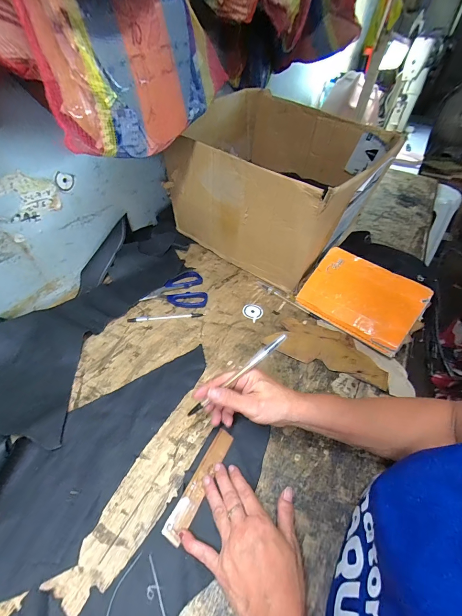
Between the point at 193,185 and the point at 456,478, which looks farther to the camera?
the point at 193,185

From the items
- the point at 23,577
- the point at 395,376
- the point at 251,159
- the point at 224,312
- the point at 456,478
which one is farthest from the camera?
the point at 251,159

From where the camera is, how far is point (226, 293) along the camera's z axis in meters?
0.596

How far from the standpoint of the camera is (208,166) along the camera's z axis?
520 millimetres

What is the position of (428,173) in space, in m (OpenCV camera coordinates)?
(1.239, -0.843, 1.794)

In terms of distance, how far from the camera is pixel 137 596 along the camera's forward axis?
0.909 ft

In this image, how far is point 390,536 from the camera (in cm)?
24.2

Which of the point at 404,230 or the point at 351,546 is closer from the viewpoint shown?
the point at 351,546

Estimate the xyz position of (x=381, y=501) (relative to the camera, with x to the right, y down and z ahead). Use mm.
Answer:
(142, 183, 269)

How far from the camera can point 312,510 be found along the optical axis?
0.338 meters

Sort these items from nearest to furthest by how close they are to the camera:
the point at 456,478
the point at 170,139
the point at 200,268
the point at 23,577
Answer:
1. the point at 456,478
2. the point at 23,577
3. the point at 170,139
4. the point at 200,268

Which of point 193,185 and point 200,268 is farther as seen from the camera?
point 200,268

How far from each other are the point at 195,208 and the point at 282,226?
20.7cm

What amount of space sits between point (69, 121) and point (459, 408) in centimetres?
54.6

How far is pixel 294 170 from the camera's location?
0.758 metres

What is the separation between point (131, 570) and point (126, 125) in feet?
1.617

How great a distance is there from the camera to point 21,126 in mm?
395

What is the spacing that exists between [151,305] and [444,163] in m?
2.152

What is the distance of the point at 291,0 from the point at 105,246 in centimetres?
55.7

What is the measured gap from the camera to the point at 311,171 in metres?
0.737

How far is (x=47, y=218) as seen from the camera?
48.5 centimetres

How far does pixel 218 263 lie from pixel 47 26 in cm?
45.1

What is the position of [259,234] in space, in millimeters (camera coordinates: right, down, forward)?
(55, -141, 546)
